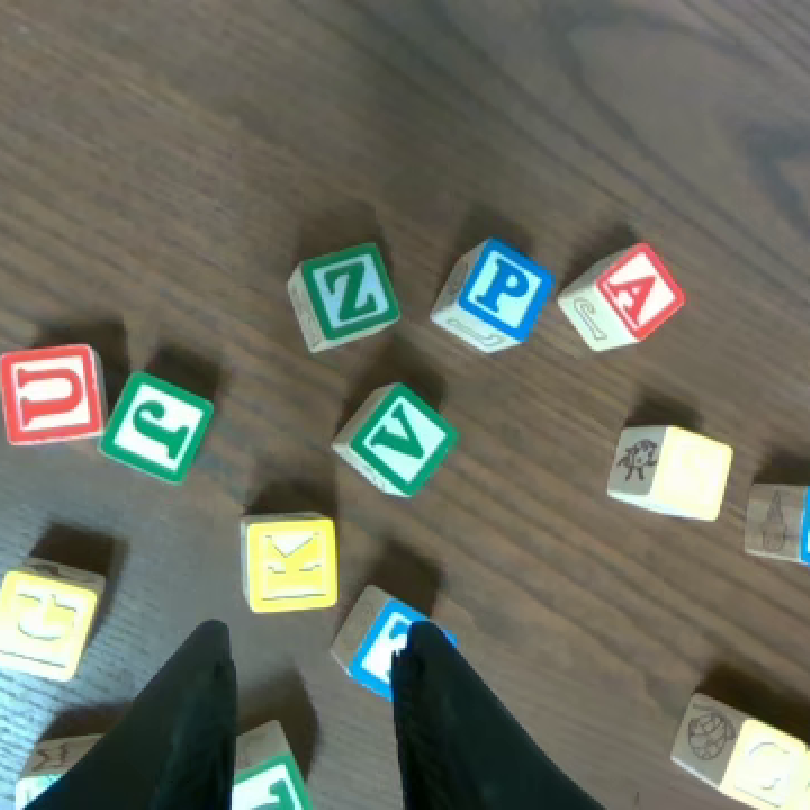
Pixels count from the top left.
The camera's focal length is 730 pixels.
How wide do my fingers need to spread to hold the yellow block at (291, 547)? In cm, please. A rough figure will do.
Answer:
It's about 3 cm across.
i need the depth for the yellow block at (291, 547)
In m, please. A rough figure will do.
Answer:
The yellow block at (291, 547) sits about 0.25 m away.
